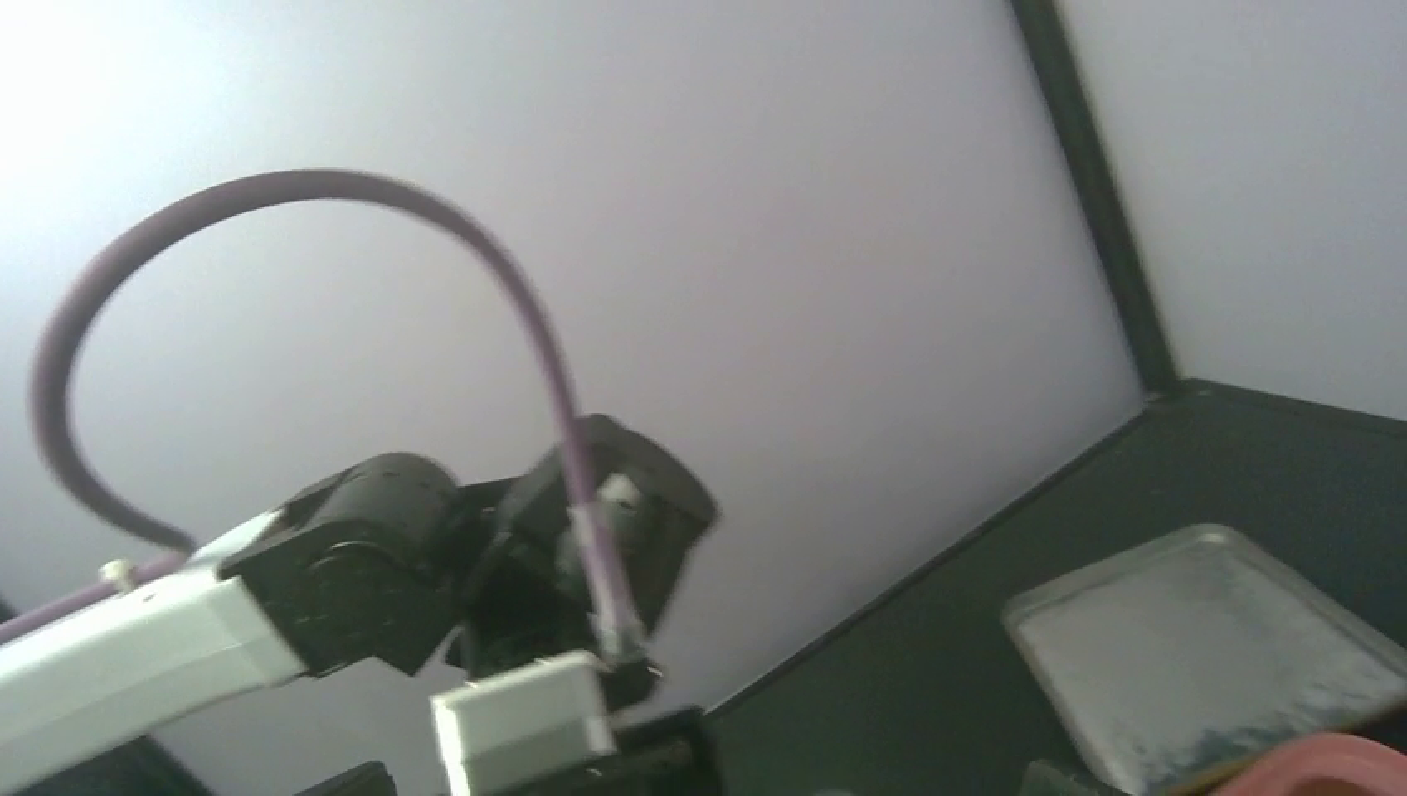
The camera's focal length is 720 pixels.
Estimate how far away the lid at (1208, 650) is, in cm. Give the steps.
Real size: about 18.5 cm
Edge pixels: (1056, 709), (1334, 602)
Apparent size = sqrt((1334 - 1056)^2 + (709 - 602)^2) = 298 px
Distance from the camera = focal length * real size / apparent size = 720 * 18.5 / 298 = 44.7 cm
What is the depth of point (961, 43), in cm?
65.6
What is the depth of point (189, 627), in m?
0.264
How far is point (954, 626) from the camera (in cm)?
61.2
